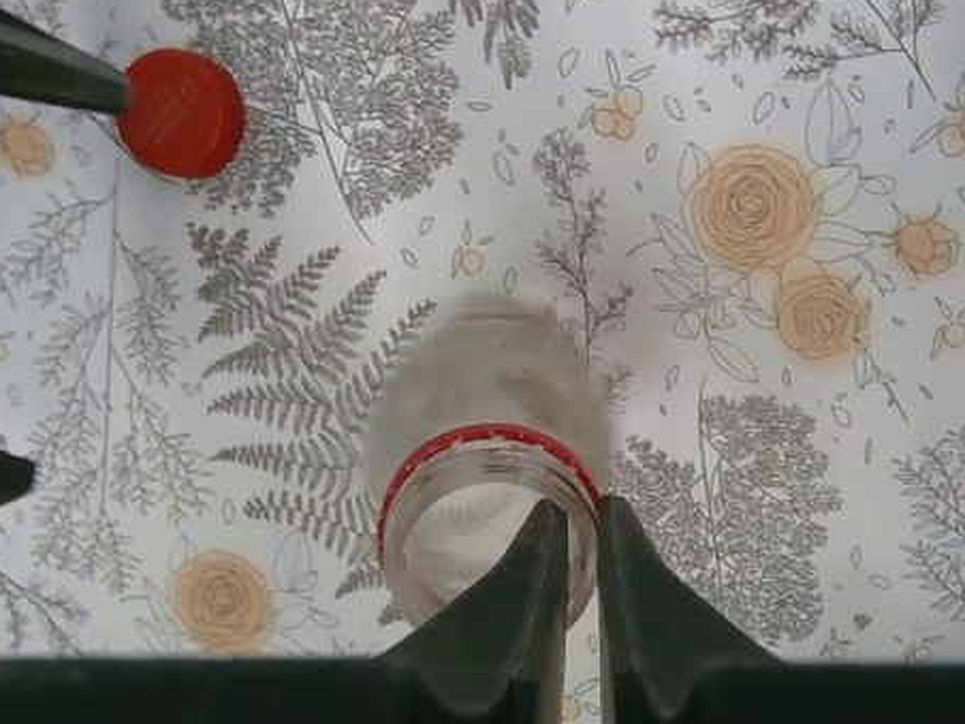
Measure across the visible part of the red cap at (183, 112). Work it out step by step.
Actual size ≈ 3.9 cm
Endpoints: (170, 174), (196, 53)
Apparent size = √((196 - 170)² + (174 - 53)²) = 124 px
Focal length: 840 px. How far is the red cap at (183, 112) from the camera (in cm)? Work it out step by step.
Depth = focal length × actual size / apparent size = 840 × 3.9 / 124 = 26.4 cm
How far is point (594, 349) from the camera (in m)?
0.281
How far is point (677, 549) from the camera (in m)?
0.291
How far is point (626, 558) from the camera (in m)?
0.111
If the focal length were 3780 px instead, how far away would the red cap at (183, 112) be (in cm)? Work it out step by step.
Depth = focal length × actual size / apparent size = 3780 × 3.9 / 124 = 118.9 cm
